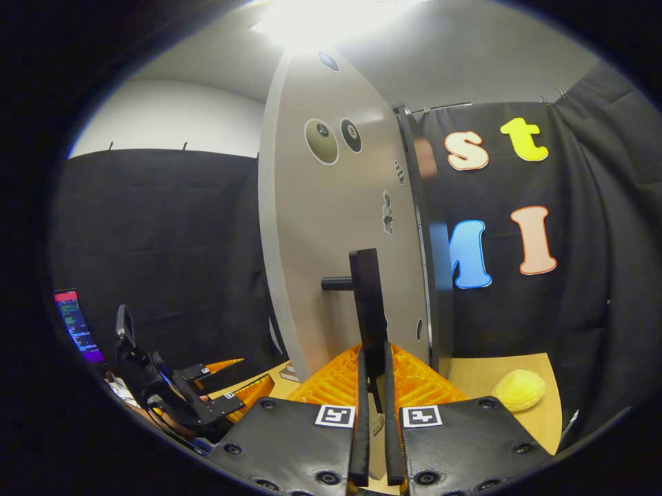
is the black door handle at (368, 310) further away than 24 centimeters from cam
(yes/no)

no

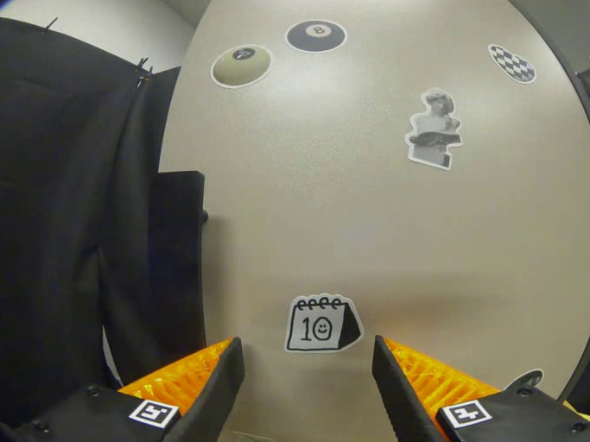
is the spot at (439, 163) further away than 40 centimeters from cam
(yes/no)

no

